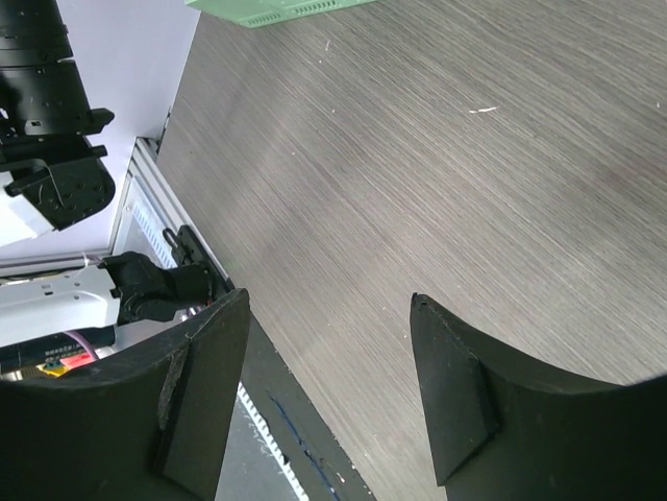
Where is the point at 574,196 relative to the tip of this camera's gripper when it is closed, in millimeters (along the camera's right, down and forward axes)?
(174, -56, 140)

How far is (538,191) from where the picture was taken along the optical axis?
0.30 m

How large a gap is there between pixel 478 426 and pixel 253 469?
2.013ft

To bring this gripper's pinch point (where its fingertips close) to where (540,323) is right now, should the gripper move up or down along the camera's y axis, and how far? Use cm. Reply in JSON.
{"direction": "down", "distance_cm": 3.8}

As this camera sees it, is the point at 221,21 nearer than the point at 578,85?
No

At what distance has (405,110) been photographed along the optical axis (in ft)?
1.21

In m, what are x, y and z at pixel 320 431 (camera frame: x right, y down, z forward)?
(-0.018, 0.221, 0.496)

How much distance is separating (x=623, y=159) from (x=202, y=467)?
0.992 ft

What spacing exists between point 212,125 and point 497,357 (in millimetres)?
565

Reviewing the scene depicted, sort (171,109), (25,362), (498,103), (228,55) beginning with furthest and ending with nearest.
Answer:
(25,362) > (171,109) > (228,55) > (498,103)

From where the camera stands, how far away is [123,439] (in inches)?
2.46

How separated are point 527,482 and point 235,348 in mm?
91

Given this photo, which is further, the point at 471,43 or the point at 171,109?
the point at 171,109

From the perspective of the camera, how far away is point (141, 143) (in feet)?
2.37

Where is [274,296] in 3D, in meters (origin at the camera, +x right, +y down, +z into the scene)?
(-0.077, 0.060, 0.523)

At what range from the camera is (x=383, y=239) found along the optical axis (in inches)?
15.86

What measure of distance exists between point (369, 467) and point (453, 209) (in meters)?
0.30

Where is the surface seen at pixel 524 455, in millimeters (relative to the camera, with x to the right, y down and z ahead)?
(29, 31, 62)

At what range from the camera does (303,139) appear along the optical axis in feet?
1.50

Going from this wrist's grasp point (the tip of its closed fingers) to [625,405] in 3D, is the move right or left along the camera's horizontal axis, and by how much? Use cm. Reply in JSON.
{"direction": "right", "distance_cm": 3.4}

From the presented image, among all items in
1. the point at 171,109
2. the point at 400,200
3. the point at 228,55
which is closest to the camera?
the point at 400,200

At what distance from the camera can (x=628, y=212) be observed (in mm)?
270

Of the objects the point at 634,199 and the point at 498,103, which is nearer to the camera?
the point at 634,199

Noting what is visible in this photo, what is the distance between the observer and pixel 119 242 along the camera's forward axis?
827mm

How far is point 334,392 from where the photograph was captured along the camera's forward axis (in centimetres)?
47.3

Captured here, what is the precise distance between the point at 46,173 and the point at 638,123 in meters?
0.44

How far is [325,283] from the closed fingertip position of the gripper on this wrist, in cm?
31.2
